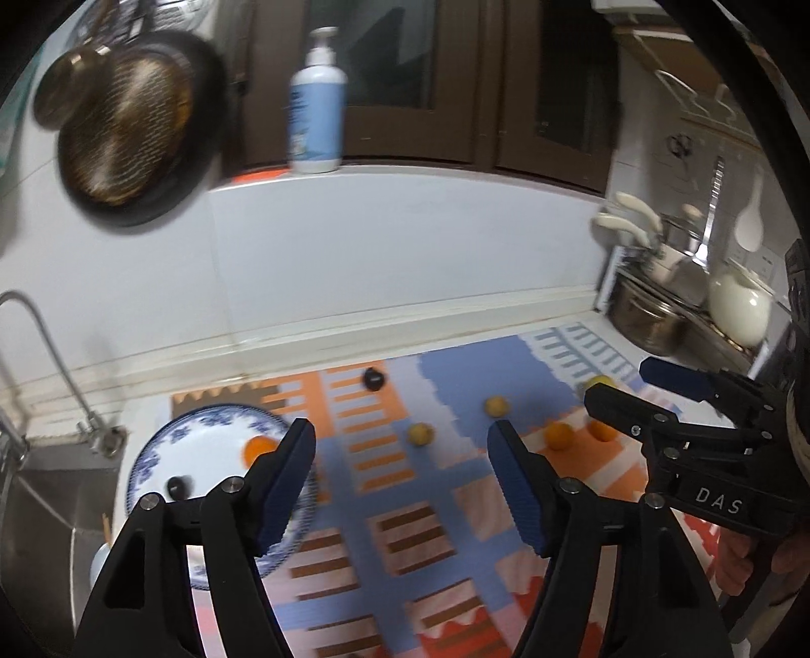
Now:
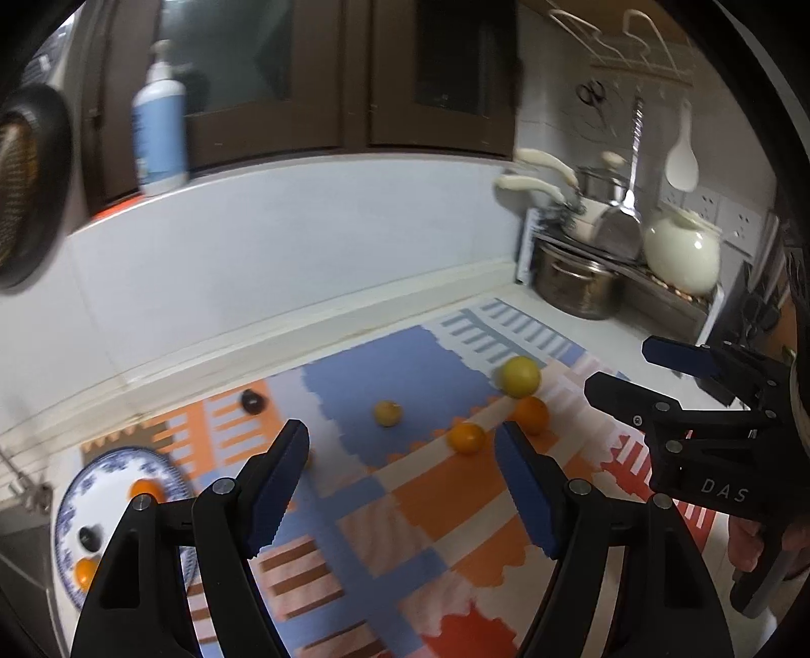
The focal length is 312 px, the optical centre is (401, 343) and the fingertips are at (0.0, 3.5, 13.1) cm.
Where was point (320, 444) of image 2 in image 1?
[435, 424]
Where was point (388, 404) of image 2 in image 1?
[499, 398]
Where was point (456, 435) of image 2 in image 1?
[550, 432]
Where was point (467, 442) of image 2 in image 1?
[559, 439]
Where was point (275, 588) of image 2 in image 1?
[391, 546]
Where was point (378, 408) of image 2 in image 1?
[490, 401]
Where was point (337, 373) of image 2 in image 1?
[449, 365]
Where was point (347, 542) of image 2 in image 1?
[460, 510]
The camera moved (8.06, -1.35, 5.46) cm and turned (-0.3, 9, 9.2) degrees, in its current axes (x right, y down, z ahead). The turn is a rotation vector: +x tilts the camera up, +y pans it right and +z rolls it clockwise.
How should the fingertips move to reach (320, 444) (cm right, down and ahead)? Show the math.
Same point in image 1: (435, 424)
Lens distortion: too large to triangulate
Depth ~ 29.1 cm
Right of the camera ~ -8.0 cm
Down from the camera ~ 10.0 cm
Offset = (right, down, depth) - fingertips = (-8.0, 10.0, 29.1) - (0.0, 3.5, 13.1) = (-8.0, 6.5, 16.0) cm
Between the fingers? no
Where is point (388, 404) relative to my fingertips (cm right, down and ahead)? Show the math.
Same point in image 1: (499, 398)
Lens distortion: too large to triangulate
Depth ~ 30.7 cm
Right of the camera = (x - centre x) * depth / focal length = (388 - 401) * 30.7 / 312 = -1.3 cm
Down from the camera = (y - centre y) * depth / focal length = (404 - 343) * 30.7 / 312 = 6.0 cm
Offset = (right, down, depth) - fingertips = (-1.3, 6.0, 30.7) - (0.0, 3.5, 13.1) = (-1.3, 2.5, 17.6) cm
Between the fingers? no
